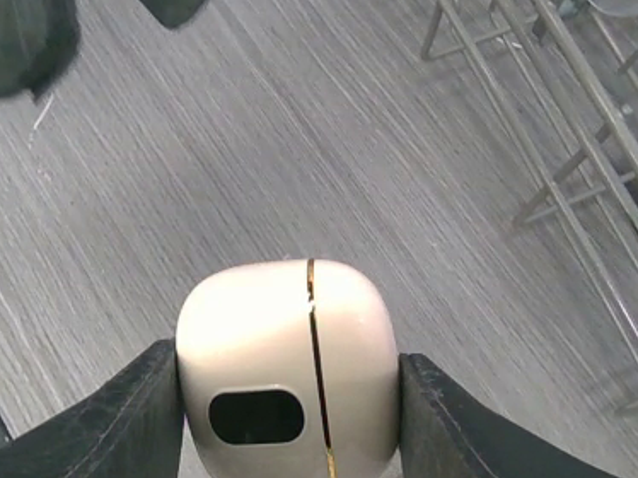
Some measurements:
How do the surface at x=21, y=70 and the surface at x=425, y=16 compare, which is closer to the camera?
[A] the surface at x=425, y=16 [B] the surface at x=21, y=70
B
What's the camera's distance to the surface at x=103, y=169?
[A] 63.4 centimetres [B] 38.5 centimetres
B
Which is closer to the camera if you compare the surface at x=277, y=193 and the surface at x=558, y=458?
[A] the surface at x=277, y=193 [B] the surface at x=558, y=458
B
